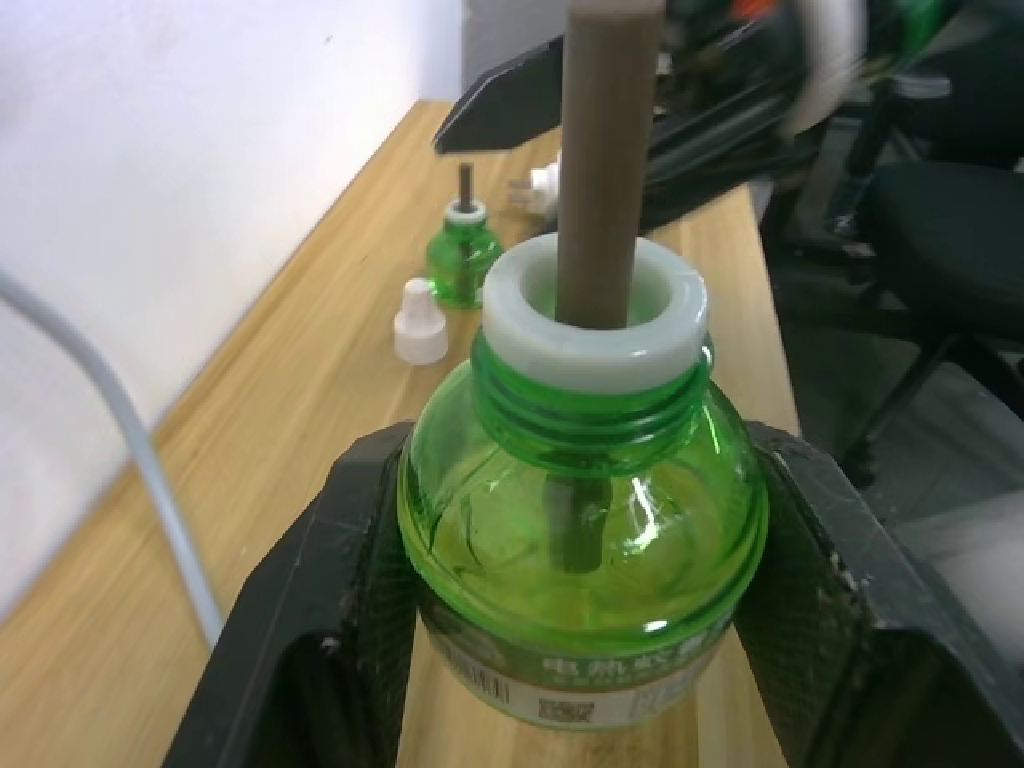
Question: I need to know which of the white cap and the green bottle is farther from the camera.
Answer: the white cap

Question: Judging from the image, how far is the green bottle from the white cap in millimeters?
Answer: 235 mm

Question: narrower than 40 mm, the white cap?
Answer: yes

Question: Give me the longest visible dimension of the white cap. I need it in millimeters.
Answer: 42 mm

